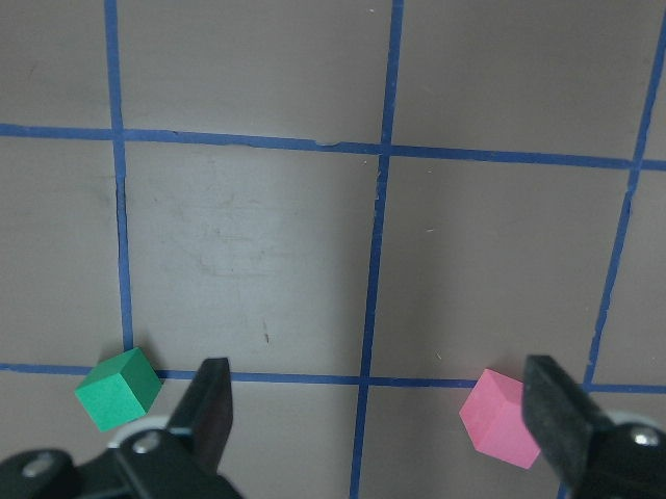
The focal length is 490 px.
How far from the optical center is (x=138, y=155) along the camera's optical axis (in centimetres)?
43.3

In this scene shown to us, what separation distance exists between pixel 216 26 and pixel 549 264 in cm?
37.8

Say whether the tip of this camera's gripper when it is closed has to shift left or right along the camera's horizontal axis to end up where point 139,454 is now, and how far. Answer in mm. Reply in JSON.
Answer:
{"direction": "left", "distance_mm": 51}

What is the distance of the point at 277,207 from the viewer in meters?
0.45

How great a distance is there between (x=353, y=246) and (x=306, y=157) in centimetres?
9.5

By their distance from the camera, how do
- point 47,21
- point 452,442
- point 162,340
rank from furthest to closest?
point 452,442 → point 162,340 → point 47,21

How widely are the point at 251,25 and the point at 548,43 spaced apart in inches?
10.17

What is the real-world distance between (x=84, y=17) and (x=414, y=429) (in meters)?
0.50

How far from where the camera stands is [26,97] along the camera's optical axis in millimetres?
415

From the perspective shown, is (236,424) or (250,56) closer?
(250,56)

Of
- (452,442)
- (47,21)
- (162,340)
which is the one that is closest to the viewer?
(47,21)

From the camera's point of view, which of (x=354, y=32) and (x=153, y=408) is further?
(x=153, y=408)

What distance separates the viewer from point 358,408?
512 mm

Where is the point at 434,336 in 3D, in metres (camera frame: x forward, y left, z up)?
(0.494, -0.095, -0.090)

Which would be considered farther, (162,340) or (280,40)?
(162,340)

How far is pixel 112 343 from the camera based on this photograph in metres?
0.48

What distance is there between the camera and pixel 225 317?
18.77 inches

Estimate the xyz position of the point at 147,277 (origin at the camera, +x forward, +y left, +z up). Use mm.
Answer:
(462, 184, -28)

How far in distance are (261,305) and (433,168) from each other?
20.9cm

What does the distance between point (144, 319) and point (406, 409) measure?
282 mm

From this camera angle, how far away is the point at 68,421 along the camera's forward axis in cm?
49.7

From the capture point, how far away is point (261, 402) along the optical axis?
503mm

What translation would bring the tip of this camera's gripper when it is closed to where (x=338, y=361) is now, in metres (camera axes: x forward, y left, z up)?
(0.336, 0.014, -0.077)

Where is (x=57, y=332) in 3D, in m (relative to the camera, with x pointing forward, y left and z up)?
(0.471, 0.275, -0.082)

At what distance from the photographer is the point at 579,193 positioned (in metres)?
0.46

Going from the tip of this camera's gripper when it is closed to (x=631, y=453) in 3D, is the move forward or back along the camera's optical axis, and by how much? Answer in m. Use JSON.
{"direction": "back", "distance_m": 0.066}

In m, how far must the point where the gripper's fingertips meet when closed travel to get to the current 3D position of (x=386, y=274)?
0.32
